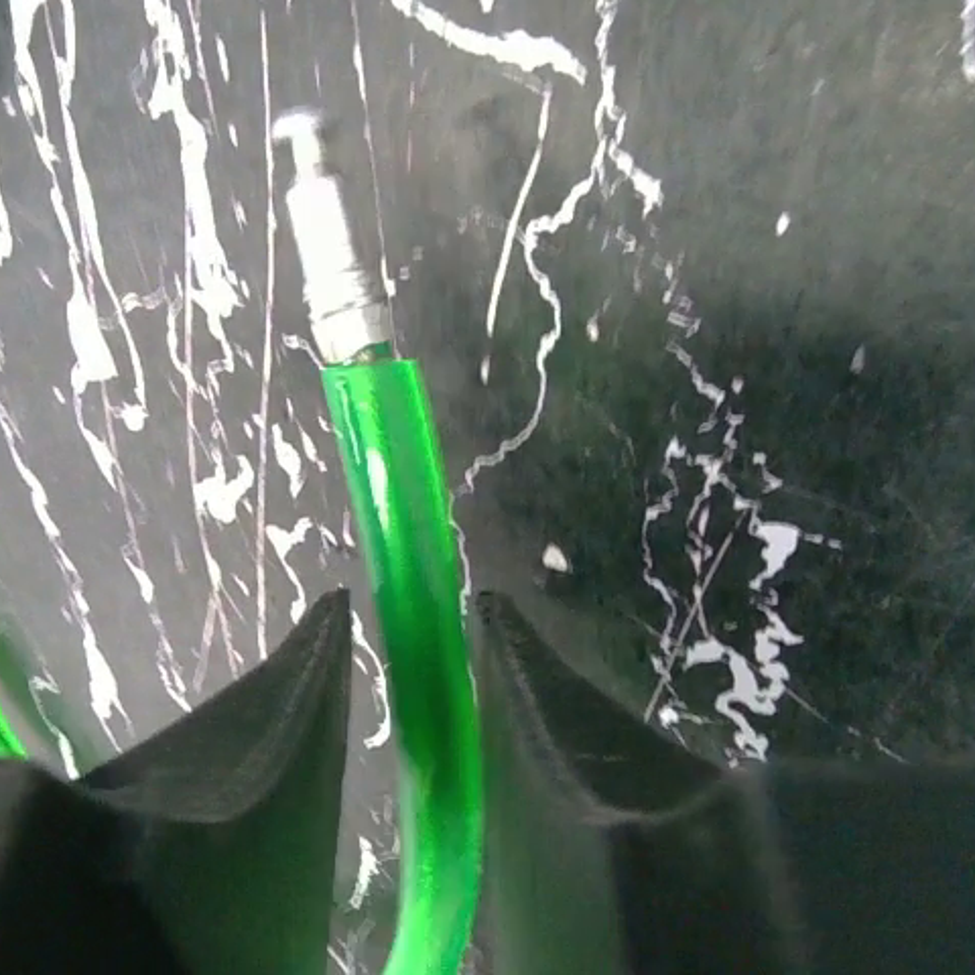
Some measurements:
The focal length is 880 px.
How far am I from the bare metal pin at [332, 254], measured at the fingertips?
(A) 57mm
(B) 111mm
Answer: A
